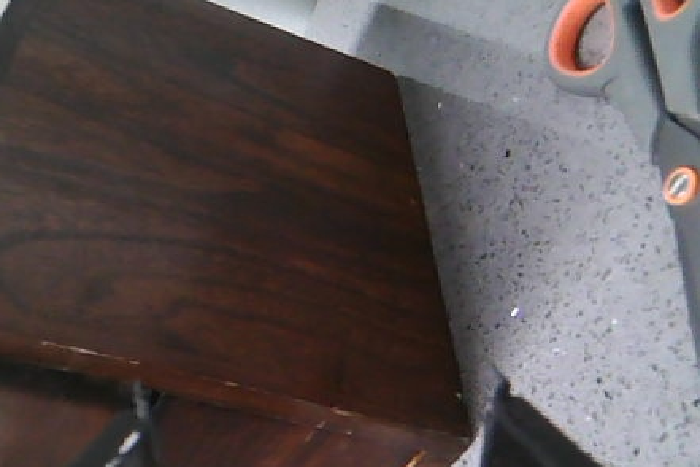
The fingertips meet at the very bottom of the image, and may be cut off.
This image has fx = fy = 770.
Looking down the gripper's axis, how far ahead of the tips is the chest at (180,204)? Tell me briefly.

Approximately 19.1 centimetres.

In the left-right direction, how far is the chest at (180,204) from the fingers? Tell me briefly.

Estimate: 4.9 centimetres left.

